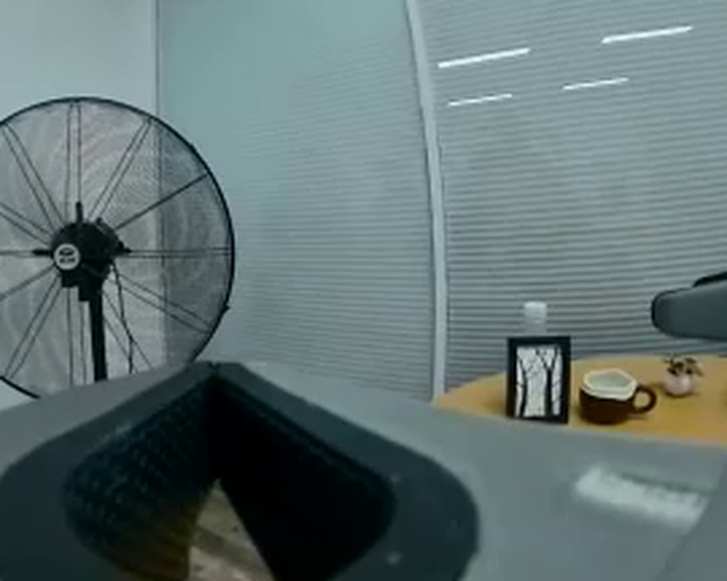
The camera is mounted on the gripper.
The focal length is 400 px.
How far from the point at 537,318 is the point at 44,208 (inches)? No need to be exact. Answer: roughly 41 inches
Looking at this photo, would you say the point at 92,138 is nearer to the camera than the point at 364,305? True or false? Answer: true
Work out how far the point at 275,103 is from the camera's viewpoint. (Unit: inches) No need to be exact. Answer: That's 50 inches.
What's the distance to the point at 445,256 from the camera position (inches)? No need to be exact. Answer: Roughly 50 inches from the viewpoint.
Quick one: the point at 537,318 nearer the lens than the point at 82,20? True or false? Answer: true
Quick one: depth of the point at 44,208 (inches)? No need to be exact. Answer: About 28 inches from the camera.
